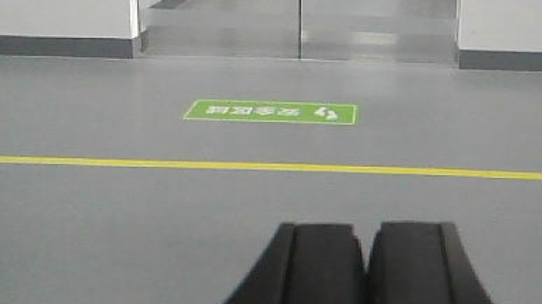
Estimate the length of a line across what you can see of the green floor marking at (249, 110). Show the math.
Real span ≈ 73.6 cm
Edges: (190, 109), (358, 114)
Apparent span = √((358 - 190)² + (114 - 109)²) = 168 px
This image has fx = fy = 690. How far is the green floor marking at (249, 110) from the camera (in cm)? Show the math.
Depth = focal length × real span / apparent span = 690 × 73.6 / 168 = 302.3 cm
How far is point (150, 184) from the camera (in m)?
2.274
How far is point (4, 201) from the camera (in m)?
2.137
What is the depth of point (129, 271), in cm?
178.1
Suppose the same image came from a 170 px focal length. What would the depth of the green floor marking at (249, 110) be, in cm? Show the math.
Depth = focal length × real span / apparent span = 170 × 73.6 / 168 = 74.5 cm
